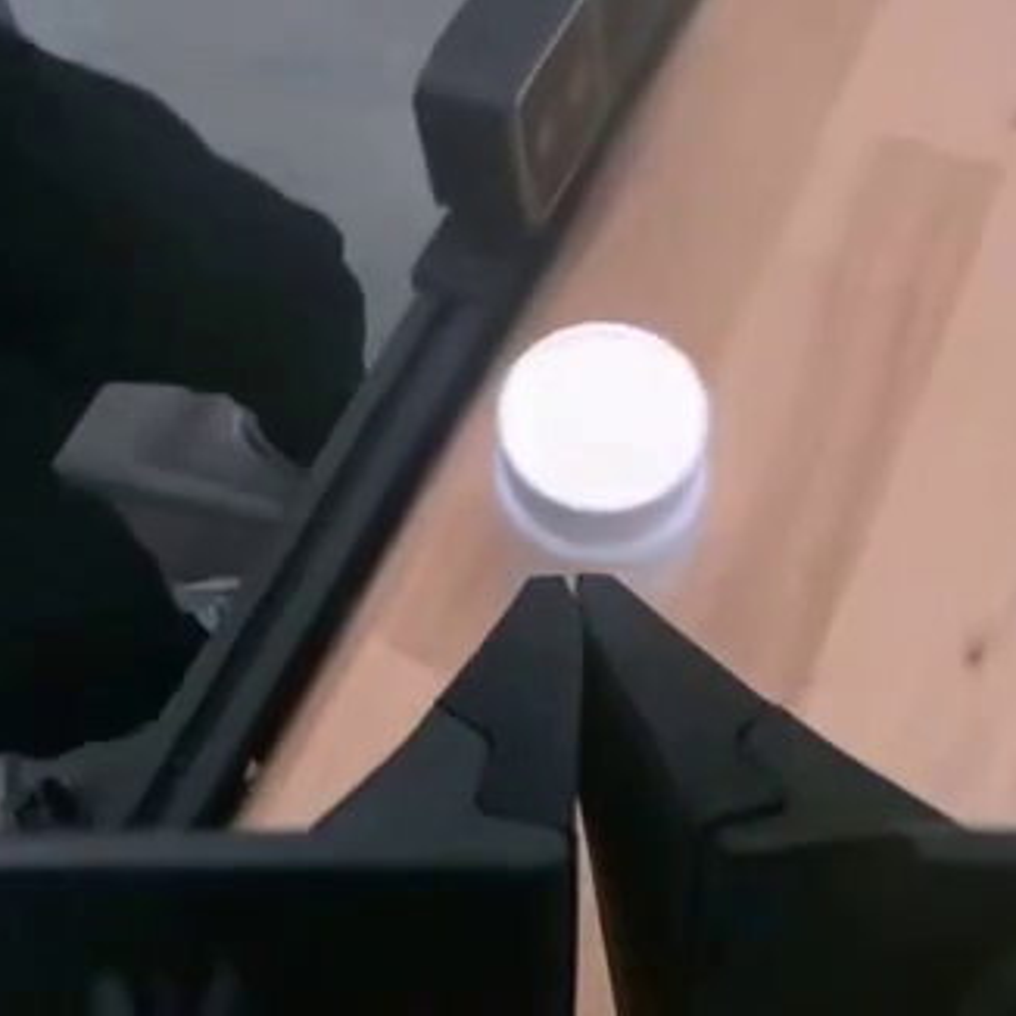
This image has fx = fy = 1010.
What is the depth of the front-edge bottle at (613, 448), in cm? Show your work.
Actual size ≈ 3.4 cm
Opposite edges: (497, 448), (709, 448)
Apparent size = 709 - 497 = 212 px
Distance from the camera = focal length · actual size / apparent size = 1010 · 3.4 / 212 = 16.2 cm
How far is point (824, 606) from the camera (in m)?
0.219
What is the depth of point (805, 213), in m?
0.257
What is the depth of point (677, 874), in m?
0.066
